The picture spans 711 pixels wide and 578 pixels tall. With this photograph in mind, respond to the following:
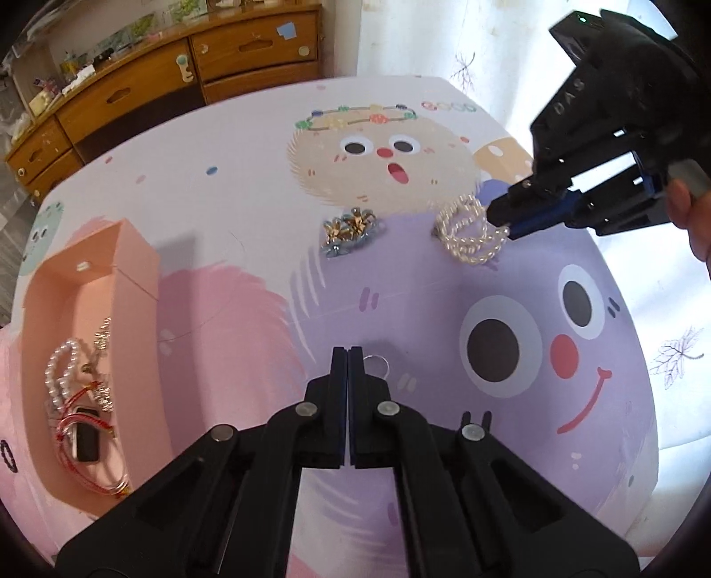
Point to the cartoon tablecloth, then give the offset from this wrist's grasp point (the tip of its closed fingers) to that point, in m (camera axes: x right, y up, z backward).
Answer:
(249,169), offset (-0.085, 0.128, -0.079)

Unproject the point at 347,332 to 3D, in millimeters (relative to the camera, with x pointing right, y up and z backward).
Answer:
(-1, -31, -154)

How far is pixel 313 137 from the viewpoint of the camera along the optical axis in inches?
9.08

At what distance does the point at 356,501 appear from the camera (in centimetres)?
11.1

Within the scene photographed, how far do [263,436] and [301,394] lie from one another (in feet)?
0.258

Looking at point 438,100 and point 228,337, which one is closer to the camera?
point 228,337

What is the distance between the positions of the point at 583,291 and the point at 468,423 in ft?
0.522

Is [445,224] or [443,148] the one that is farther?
[443,148]

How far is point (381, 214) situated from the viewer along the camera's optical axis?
0.629ft

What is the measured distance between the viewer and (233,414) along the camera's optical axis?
13.0 cm

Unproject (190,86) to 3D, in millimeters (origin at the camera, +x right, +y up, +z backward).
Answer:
(-447, 543, -530)

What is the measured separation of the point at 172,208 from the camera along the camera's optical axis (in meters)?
0.190

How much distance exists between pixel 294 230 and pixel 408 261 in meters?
0.080

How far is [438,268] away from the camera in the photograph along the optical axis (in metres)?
0.175

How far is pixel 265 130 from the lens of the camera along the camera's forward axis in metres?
0.235

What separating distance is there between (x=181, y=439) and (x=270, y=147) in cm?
24.1

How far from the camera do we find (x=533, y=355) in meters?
0.150

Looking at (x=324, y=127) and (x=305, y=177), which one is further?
(x=324, y=127)
